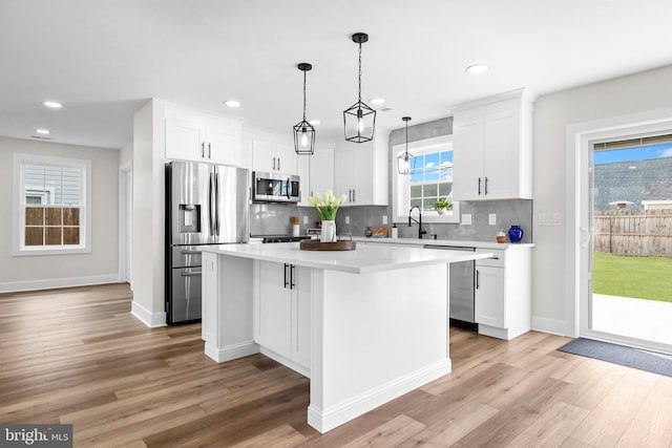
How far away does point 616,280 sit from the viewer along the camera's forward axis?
12.0 ft

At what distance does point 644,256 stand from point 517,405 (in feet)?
7.02

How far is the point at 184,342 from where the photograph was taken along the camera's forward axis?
12.0 feet

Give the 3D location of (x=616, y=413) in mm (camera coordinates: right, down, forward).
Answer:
(1661, 1124, 2295)

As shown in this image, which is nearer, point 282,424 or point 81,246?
point 282,424

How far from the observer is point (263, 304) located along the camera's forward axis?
121 inches

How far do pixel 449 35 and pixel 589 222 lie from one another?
2387 mm

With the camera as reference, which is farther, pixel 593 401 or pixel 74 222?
pixel 74 222

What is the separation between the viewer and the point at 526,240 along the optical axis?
4.09 meters

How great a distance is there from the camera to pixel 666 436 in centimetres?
205

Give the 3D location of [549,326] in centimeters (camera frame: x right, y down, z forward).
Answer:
(216, 104, 392)

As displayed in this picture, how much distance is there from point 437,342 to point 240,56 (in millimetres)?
2673

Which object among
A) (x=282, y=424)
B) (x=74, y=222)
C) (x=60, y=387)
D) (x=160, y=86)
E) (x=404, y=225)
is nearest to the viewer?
(x=282, y=424)

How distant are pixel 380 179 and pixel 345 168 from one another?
646 mm

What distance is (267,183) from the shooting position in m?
5.55

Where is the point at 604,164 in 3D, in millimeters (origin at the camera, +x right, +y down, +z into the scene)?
(2554, -570, 3695)

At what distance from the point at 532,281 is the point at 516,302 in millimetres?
400

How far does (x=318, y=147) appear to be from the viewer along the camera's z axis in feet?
20.1

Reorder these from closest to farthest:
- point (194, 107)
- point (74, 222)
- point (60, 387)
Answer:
point (60, 387) → point (194, 107) → point (74, 222)

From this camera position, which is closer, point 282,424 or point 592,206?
point 282,424

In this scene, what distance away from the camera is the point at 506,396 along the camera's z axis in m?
2.52

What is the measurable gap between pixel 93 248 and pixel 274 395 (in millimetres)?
5890

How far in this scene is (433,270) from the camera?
2.77 metres
